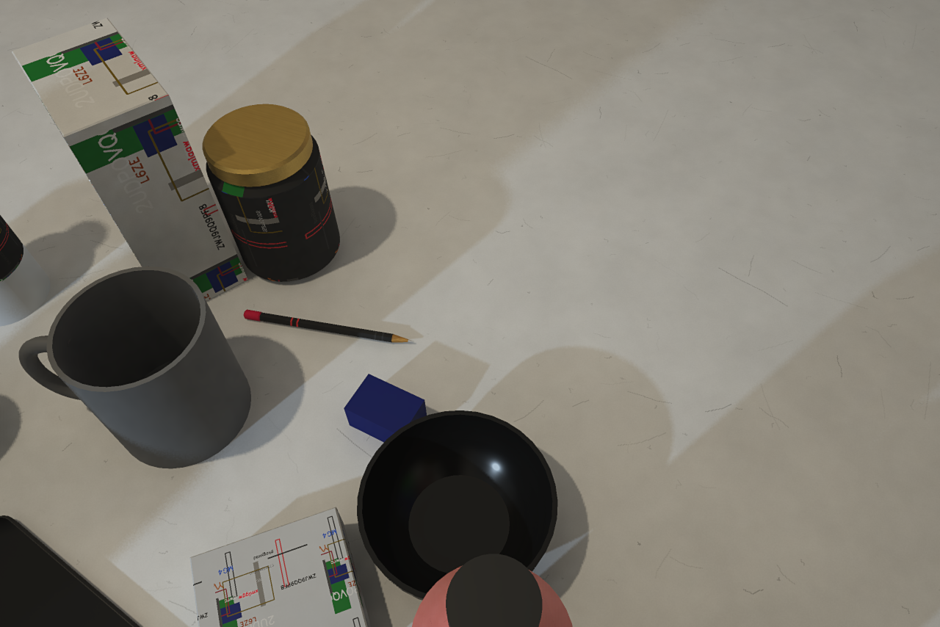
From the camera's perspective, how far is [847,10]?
76.5 centimetres

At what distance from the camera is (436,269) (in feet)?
1.829

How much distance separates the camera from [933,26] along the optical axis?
2.445ft

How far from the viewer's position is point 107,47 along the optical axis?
44.4cm

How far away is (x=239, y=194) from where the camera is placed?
0.474 metres

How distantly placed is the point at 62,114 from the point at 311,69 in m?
0.348

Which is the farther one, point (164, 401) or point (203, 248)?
point (203, 248)

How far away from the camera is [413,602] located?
409mm

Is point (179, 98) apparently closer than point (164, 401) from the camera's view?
No

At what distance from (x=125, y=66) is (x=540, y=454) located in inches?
13.58

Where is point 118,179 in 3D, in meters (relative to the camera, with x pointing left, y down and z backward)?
(0.215, -0.082, -0.431)

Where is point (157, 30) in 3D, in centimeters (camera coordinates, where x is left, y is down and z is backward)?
(33.9, -30.7, -76.5)

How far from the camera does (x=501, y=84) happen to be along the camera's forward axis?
69.8cm

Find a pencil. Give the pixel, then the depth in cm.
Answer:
[323, 327], 51.8 cm

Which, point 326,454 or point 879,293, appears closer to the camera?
point 326,454

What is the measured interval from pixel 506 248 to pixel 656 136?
19.6 cm

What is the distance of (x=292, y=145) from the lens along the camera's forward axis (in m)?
0.473

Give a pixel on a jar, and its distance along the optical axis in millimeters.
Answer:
(272, 191), 474 millimeters

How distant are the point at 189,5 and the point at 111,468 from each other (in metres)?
0.563
